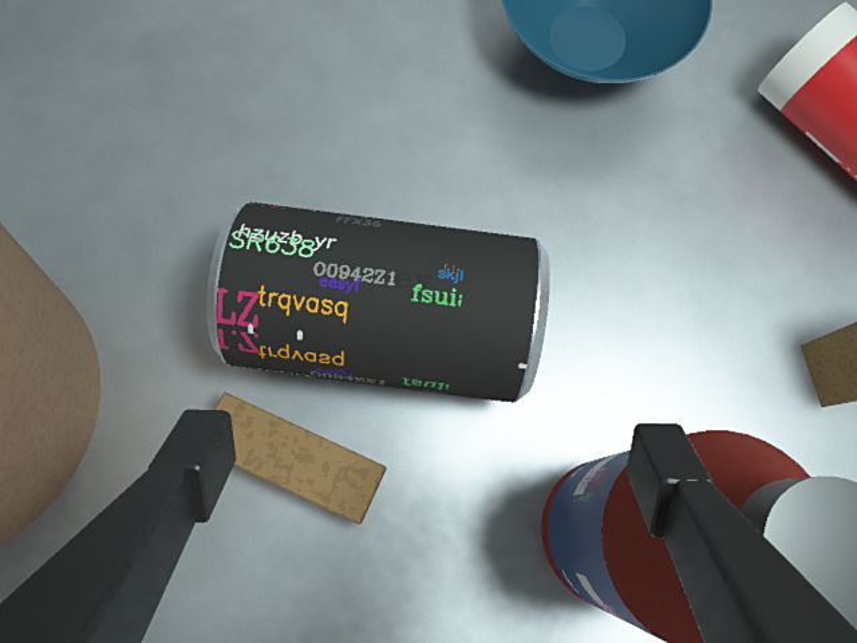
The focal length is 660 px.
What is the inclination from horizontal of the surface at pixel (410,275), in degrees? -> Roughly 2 degrees.
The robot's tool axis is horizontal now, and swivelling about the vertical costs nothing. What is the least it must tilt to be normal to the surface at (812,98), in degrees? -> Roughly 16 degrees.
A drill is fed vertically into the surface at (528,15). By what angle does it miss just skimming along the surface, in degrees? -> Roughly 44 degrees.
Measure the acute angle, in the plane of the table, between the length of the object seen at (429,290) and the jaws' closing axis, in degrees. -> Roughly 6 degrees.
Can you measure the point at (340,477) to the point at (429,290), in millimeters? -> Roughly 85 mm.
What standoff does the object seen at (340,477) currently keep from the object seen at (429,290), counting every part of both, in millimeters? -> Roughly 12 mm.
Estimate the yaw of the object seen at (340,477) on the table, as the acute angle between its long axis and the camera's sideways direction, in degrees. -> Roughly 24 degrees.
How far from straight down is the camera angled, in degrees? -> Roughly 16 degrees.
